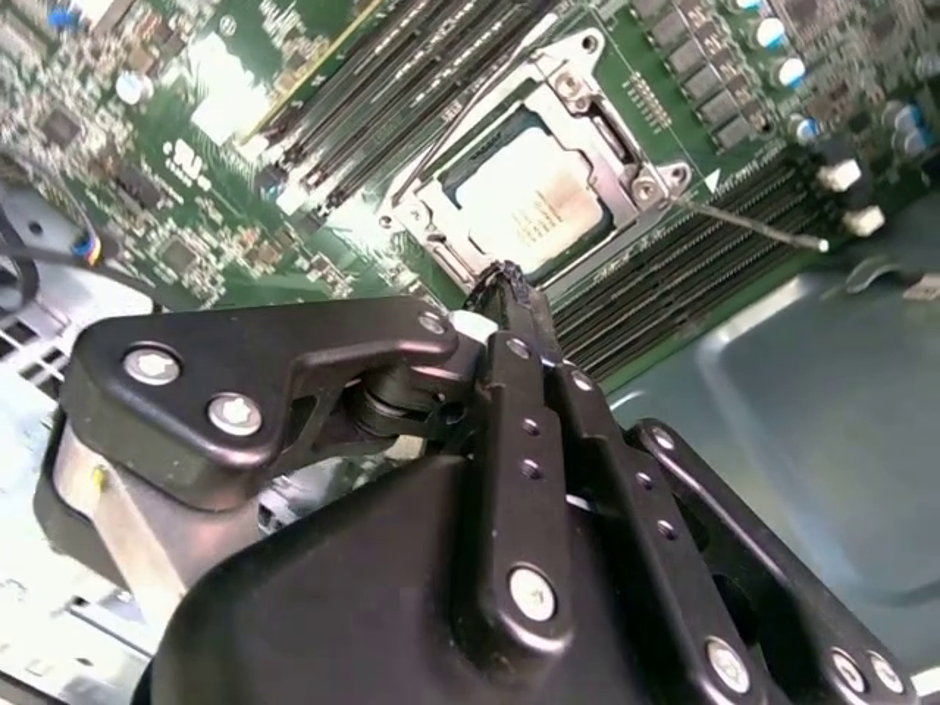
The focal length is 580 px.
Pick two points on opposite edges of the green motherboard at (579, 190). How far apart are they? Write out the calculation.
Physical size ≈ 32.0 cm
Edges: (74, 190), (924, 190)
Apparent size = 924 − 74 = 850 px
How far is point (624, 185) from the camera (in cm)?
21.1
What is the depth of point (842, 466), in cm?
16.3
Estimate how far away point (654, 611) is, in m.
0.07
